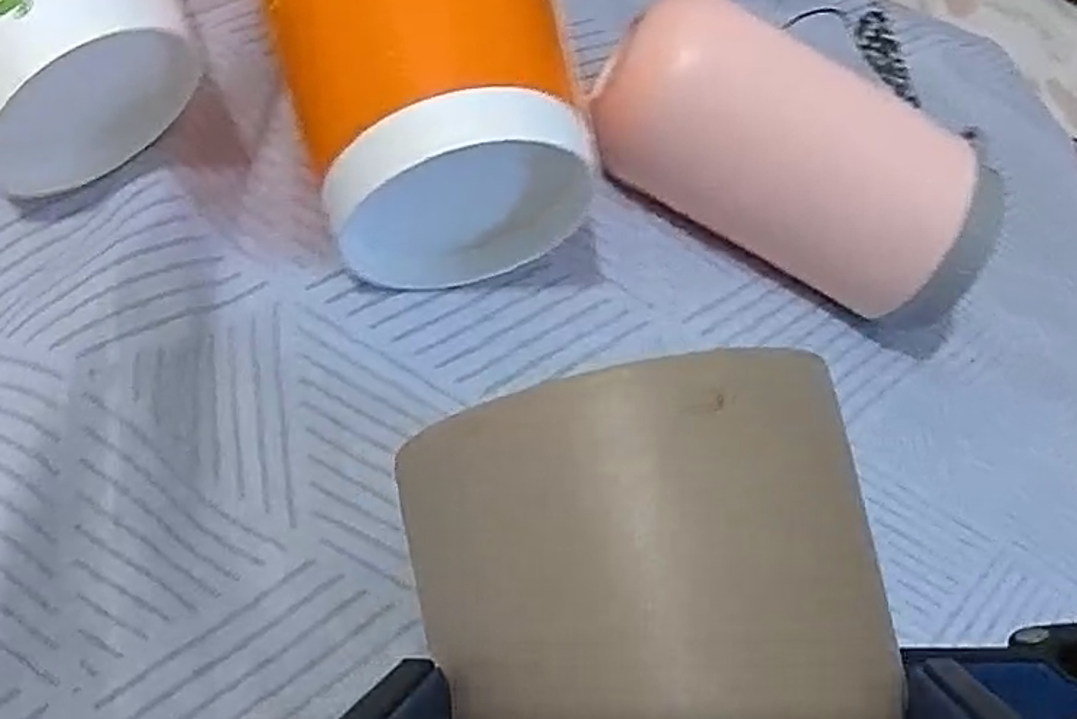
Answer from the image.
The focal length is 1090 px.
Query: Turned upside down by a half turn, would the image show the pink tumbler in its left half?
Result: Yes.
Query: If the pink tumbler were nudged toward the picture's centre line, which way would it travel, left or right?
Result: Left.
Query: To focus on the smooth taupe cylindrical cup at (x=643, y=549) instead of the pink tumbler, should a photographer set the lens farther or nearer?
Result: Nearer.
